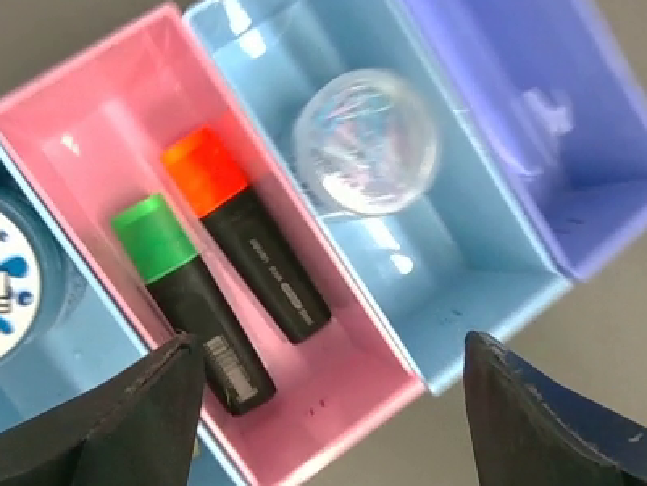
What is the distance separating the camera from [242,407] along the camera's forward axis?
284 millimetres

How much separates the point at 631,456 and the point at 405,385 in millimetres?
166

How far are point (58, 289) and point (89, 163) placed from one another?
7.5 centimetres

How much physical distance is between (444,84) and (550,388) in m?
0.166

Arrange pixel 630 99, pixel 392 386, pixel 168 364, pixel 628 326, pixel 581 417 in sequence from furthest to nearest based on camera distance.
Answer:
pixel 628 326 → pixel 630 99 → pixel 392 386 → pixel 168 364 → pixel 581 417

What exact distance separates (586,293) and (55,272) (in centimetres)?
27.0

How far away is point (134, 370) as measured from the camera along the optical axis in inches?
4.66

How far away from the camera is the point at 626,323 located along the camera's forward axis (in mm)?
352

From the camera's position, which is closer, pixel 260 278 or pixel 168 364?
pixel 168 364

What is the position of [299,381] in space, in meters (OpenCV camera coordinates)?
(-0.011, 0.066, 0.296)

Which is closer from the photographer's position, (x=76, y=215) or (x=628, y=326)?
(x=76, y=215)

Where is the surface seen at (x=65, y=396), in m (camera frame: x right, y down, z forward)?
(-0.113, 0.067, 0.274)

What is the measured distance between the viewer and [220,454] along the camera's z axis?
8.70 inches

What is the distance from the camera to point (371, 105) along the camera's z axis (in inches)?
10.56

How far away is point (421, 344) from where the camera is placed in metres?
0.272

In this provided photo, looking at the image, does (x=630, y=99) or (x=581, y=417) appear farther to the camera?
(x=630, y=99)

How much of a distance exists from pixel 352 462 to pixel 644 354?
0.180 metres

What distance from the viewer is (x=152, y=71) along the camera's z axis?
0.885ft

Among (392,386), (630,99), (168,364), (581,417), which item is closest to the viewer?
(581,417)

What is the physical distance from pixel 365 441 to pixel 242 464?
10.0 cm

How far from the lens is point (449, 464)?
32.4 cm

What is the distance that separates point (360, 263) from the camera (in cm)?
31.0

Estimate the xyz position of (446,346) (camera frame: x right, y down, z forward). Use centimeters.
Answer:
(5.0, 4.3, 25.8)
